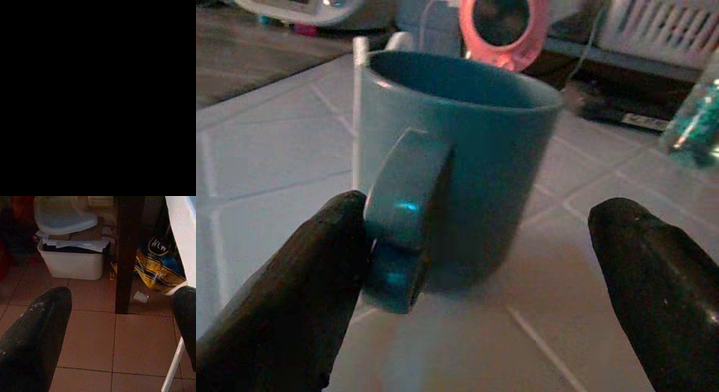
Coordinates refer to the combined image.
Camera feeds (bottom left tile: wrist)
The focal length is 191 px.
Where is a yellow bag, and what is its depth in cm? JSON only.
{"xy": [158, 268], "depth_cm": 83.0}
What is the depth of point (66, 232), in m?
0.876
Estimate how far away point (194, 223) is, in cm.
15.2
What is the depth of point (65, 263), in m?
0.941
